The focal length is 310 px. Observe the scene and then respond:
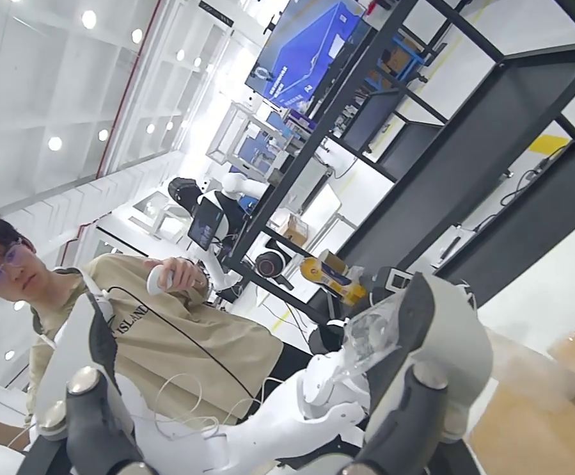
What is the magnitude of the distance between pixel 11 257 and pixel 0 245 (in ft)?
0.11

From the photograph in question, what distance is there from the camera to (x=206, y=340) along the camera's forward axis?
71.1cm

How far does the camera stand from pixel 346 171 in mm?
3153

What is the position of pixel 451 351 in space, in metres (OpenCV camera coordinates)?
(0.043, 0.030, 0.081)

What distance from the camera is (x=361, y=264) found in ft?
2.90

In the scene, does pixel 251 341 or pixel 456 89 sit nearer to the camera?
pixel 251 341

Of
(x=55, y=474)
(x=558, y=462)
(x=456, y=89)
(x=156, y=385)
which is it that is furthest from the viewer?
(x=456, y=89)

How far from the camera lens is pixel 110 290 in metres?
0.69

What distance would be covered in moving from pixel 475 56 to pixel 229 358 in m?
2.76

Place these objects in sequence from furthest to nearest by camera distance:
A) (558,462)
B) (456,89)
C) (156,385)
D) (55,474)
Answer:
(456,89), (156,385), (558,462), (55,474)

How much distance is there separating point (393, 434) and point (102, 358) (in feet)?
0.27

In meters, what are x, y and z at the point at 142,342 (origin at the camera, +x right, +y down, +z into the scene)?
(-0.329, 0.241, 0.674)

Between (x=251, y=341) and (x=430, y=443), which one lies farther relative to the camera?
(x=251, y=341)

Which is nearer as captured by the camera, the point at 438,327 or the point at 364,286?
the point at 438,327

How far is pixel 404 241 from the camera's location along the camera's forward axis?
75.4 cm

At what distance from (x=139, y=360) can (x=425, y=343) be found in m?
0.73

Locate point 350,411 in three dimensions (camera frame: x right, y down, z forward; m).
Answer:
(0.090, 0.249, 0.428)

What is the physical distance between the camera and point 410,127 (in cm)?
185.2

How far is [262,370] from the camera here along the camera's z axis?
2.338 feet

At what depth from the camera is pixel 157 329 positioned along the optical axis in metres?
0.69

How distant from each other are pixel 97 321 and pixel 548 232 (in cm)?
104.4

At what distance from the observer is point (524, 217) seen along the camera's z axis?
3.008 feet

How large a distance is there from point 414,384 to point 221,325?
0.72 metres
